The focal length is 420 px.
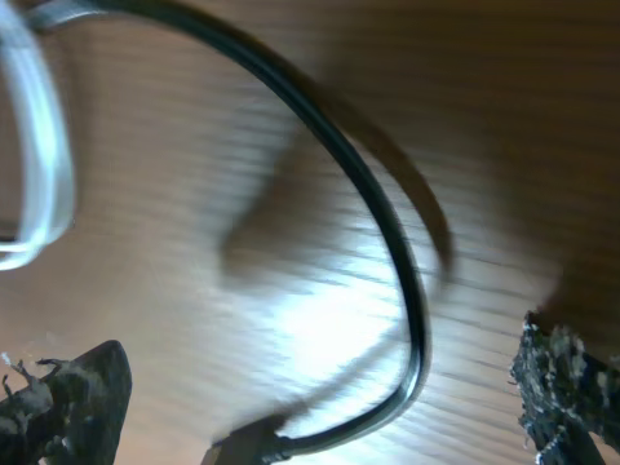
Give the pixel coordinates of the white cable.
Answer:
(41, 181)

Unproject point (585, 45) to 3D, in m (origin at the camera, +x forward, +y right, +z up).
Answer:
(0.071, 0.047, 0.032)

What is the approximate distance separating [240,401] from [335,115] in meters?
0.092

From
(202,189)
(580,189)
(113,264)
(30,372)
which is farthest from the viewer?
(30,372)

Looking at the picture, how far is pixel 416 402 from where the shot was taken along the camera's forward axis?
110 millimetres

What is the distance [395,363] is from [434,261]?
0.031 m

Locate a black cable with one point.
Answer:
(399, 264)

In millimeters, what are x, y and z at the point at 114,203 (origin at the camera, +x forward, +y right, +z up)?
(117, -55, 8)

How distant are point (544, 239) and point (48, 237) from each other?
13.8cm

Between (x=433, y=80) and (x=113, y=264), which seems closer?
(x=433, y=80)

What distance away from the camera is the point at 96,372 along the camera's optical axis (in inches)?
3.46

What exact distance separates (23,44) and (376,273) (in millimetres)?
107

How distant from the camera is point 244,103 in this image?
9.4 centimetres

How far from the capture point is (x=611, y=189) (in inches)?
3.06

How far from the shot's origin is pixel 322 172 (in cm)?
9.5

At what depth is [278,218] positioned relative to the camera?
10.3cm

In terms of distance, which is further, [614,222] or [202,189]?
[202,189]

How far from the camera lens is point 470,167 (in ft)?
0.276

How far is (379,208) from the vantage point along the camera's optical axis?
9.3 centimetres
